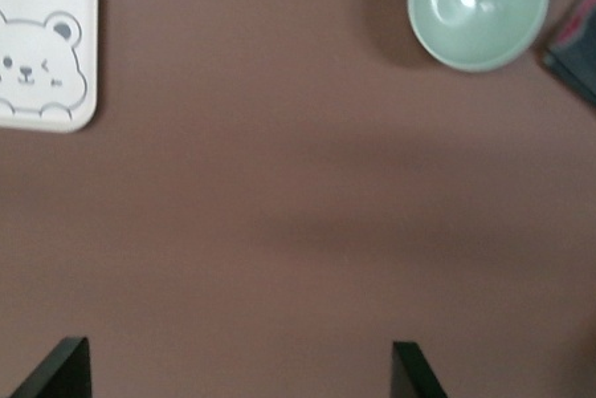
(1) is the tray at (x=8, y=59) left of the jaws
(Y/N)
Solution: Y
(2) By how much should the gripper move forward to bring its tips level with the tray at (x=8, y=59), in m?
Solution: Along the tool axis, the tray at (x=8, y=59) sits beyond the tool tip by 0.342 m.
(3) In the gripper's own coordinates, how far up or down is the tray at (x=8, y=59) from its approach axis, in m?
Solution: The gripper's vertical error to the tray at (x=8, y=59), expressed in its own frame, is 0.124 m up.
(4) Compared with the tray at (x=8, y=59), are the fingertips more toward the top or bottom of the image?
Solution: The fingertips are nearer the bottom of the image than the tray at (x=8, y=59).
